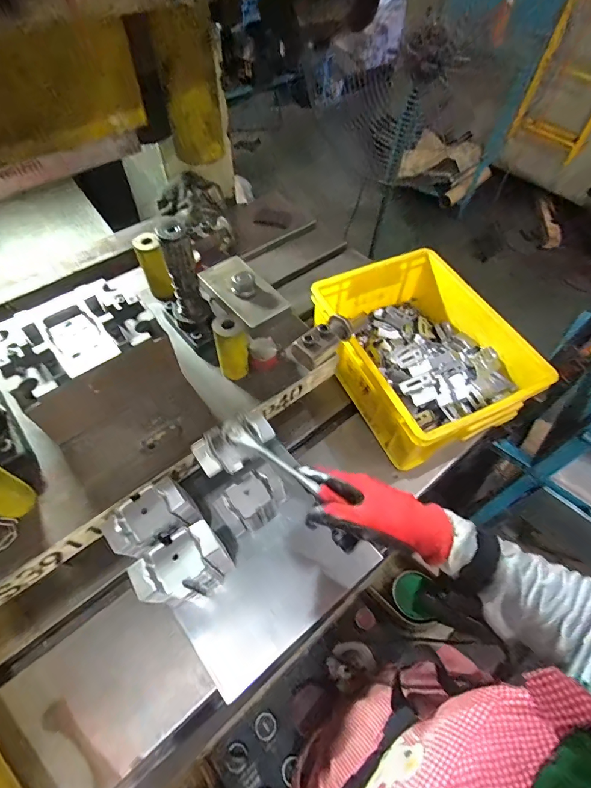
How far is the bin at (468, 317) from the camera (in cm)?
67.7
